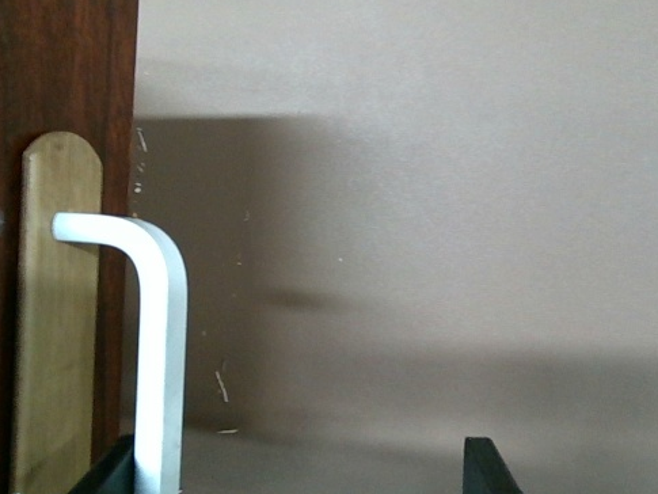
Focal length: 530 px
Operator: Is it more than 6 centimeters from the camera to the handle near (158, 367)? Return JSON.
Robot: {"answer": true}
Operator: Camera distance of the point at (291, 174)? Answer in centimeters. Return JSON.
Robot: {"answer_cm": 27.5}
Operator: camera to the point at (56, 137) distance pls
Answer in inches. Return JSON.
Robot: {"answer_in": 5.8}
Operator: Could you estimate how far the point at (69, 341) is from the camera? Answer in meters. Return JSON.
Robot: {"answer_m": 0.153}
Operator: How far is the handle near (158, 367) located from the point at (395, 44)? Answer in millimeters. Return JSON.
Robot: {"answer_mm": 199}
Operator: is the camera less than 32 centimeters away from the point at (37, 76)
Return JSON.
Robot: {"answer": true}
